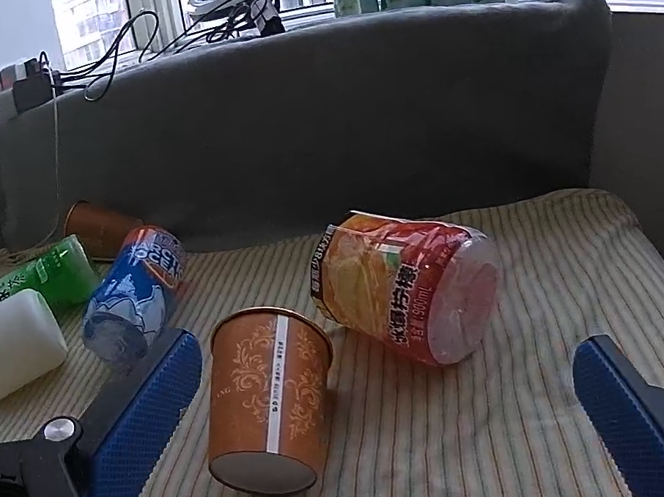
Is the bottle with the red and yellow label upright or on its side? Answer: It is lying on its side.
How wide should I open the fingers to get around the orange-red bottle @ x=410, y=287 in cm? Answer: 7.4
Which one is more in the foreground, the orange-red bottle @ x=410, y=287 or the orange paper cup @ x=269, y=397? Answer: orange paper cup
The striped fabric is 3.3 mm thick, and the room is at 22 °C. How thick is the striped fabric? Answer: The striped fabric is 3.3 mm thick.
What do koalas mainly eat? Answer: Eucalyptus leaves
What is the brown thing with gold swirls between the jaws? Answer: A paper cup
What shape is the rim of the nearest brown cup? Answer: Round
